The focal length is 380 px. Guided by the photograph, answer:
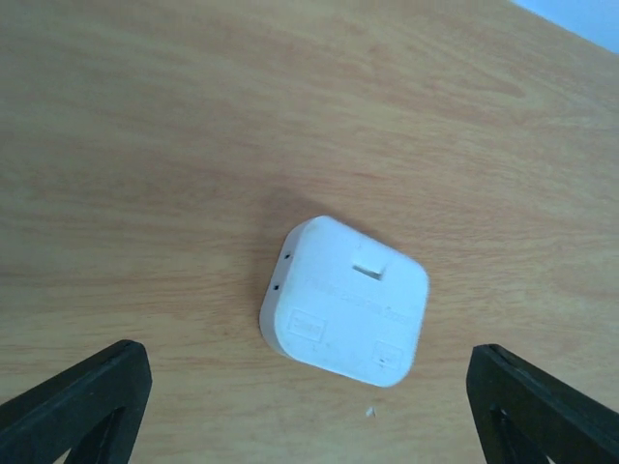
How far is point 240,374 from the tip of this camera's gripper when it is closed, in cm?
5.6

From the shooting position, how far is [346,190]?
6.85 inches

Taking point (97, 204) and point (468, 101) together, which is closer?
point (97, 204)

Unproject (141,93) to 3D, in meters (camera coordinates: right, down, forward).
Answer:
(-0.062, -0.051, 0.141)

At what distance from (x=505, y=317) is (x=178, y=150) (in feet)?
0.613

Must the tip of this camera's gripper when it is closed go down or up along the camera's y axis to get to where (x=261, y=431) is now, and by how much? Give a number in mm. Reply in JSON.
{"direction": "down", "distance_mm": 42}

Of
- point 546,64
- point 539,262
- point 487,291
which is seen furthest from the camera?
point 546,64

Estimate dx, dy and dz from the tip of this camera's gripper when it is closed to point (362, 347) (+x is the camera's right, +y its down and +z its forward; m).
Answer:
(0.021, 0.012, 0.050)

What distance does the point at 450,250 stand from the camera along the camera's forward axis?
0.643ft

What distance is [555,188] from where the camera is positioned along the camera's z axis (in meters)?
0.244

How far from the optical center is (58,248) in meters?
0.122

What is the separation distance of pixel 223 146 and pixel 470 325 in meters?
0.150

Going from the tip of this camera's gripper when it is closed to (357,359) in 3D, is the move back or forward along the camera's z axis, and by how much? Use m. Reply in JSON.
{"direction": "forward", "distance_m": 0.048}

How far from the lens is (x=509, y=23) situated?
251mm

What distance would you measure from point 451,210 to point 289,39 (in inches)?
4.65

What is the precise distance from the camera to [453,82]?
21.8 centimetres

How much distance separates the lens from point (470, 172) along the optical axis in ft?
0.695

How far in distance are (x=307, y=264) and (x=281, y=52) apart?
0.099 metres

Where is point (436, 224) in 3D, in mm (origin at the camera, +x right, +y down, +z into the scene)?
(67, -2, 194)

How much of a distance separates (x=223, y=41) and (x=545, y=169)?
212 mm

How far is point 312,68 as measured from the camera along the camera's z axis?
0.580 ft

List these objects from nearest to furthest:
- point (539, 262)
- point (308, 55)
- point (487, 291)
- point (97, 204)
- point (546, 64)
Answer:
point (97, 204) < point (308, 55) < point (487, 291) < point (539, 262) < point (546, 64)

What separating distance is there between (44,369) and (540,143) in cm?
28.4

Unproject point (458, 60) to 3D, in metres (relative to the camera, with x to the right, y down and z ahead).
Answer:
(0.090, -0.100, 0.223)

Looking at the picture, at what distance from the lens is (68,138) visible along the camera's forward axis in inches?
5.05

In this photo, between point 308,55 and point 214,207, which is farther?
point 308,55

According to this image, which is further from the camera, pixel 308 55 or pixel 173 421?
pixel 308 55
